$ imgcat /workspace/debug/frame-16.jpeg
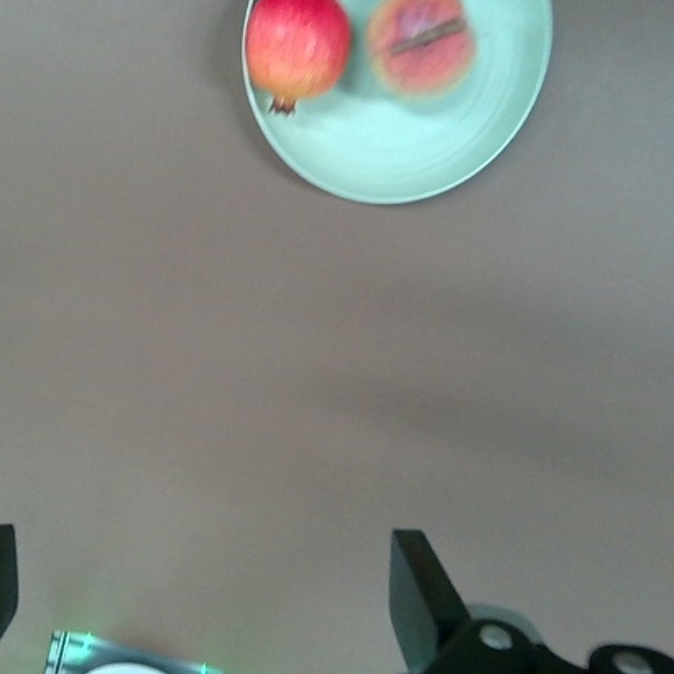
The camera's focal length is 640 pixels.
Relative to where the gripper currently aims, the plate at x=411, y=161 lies 14.3 cm right and 13.8 cm up.
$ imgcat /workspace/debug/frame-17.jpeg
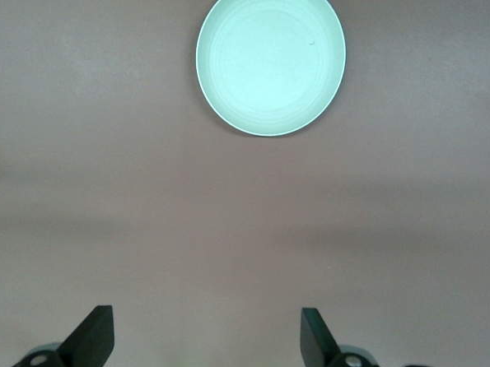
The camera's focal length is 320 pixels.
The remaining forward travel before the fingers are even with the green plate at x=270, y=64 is 36.3 cm.
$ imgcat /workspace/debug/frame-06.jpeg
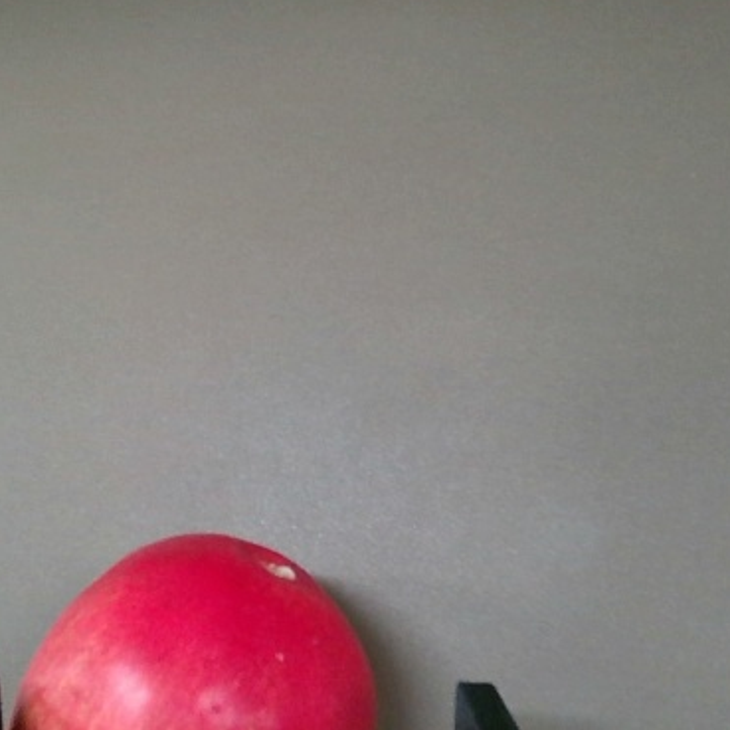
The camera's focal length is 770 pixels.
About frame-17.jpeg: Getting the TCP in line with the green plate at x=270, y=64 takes 7.6 cm right and 23.0 cm up.
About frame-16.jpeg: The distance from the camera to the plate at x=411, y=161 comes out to 50.8 cm.
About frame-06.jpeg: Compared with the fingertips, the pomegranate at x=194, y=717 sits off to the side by 0.6 cm left.
